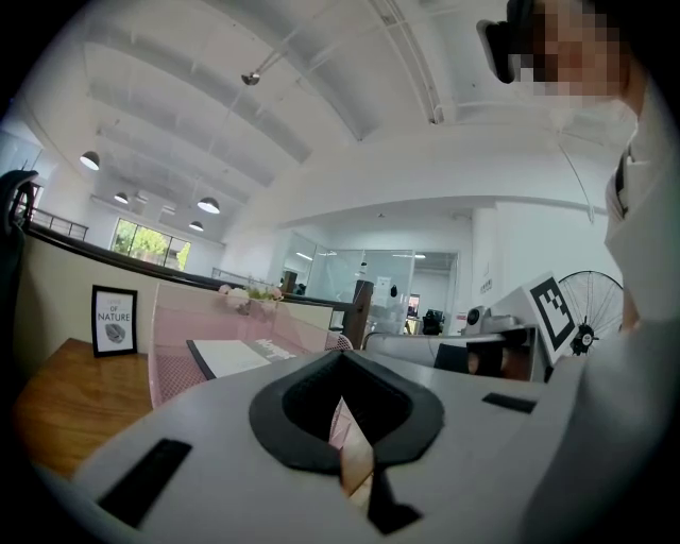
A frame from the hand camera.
closer to viewer the spot at [472, 198] vs the spot at [352, 201]	the spot at [472, 198]
closer to viewer the spot at [290, 264] vs the spot at [423, 220]	the spot at [423, 220]
closer to viewer the spot at [468, 303] vs the spot at [226, 259]	the spot at [468, 303]
camera range to the spot at [335, 137]	2.3 meters
distance from the spot at [423, 220] to the spot at [472, 198]	2.2 meters
